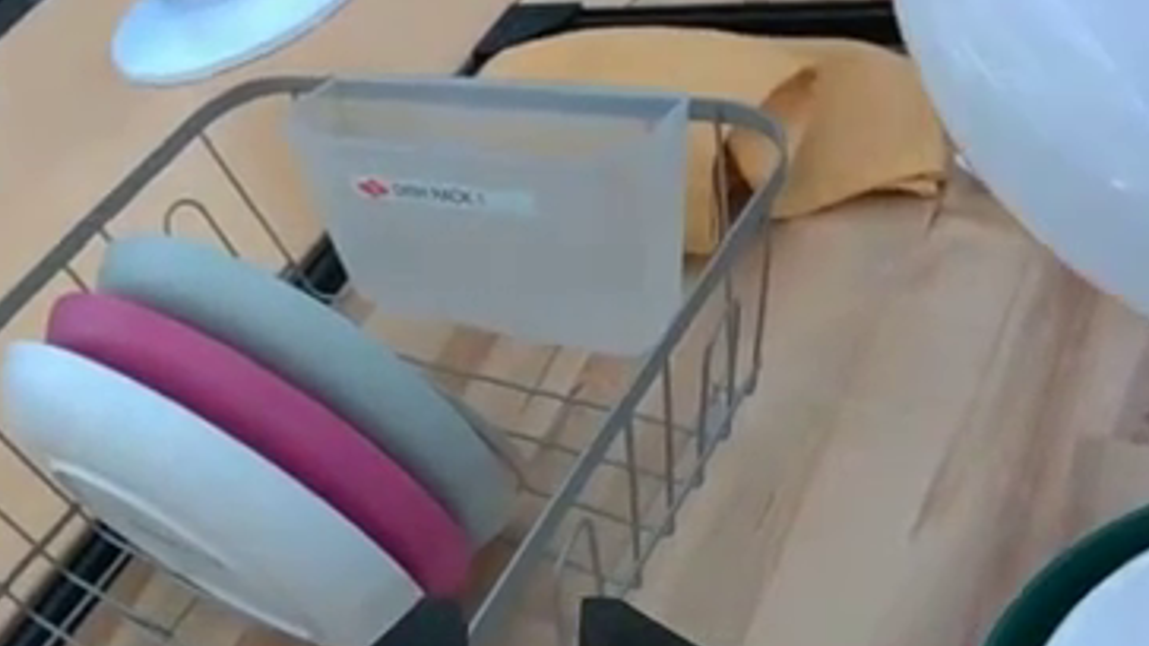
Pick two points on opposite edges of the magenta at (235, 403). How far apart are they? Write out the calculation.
Actual size ≈ 16.8 cm
Edge pixels: (70, 294), (466, 556)
Apparent size = √((466 − 70)² + (556 − 294)²) = 475 px
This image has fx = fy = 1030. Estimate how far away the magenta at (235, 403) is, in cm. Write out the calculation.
Depth = focal length × actual size ÷ apparent size = 1030 × 16.8 ÷ 475 = 36.4 cm
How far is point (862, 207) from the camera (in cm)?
54.1
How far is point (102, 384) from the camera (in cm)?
32.9
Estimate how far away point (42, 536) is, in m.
0.592
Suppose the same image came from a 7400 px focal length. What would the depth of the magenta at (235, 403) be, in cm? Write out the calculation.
Depth = focal length × actual size ÷ apparent size = 7400 × 16.8 ÷ 475 = 261.7 cm
